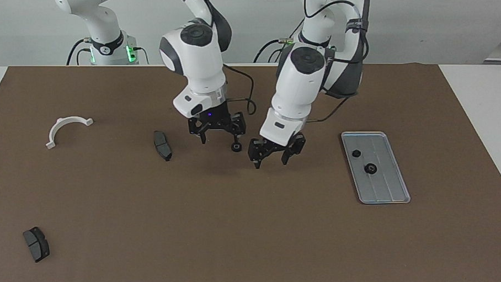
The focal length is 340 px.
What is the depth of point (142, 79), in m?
1.203
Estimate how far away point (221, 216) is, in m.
0.906
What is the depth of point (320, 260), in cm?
84.4
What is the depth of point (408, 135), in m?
1.073
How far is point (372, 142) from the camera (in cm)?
104.7
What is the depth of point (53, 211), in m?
0.905
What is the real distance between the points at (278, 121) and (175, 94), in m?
0.516
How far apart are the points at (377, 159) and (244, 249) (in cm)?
49.0
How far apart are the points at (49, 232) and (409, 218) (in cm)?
95.1
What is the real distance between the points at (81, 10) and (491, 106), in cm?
141.6
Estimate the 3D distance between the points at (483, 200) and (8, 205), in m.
1.314
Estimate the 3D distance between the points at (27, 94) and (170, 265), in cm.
76.1
